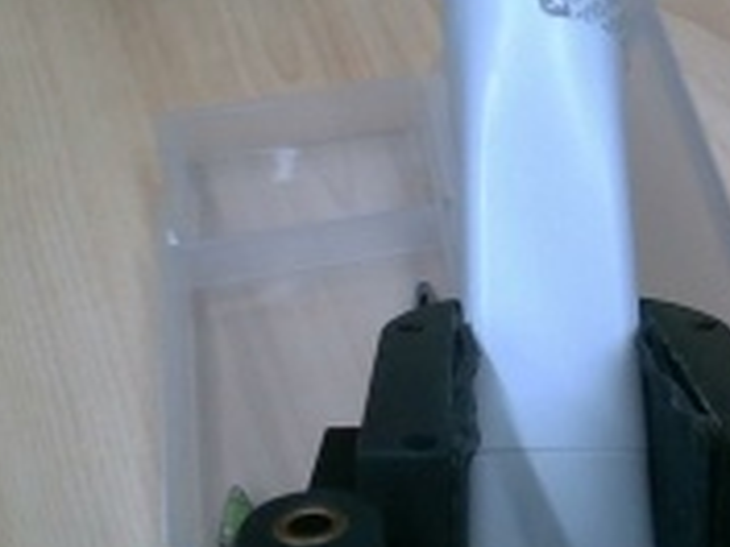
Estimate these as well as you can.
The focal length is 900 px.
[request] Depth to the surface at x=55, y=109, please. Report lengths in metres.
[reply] ~0.277 m
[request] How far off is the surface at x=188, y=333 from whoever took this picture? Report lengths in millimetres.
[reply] ~236 mm
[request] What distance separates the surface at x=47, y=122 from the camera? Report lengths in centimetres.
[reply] ~27.5 cm
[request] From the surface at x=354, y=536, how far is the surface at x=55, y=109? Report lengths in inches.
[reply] ~9.4 in
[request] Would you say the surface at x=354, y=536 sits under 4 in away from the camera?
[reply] Yes
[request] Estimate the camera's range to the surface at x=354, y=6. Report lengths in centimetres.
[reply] ~28.5 cm
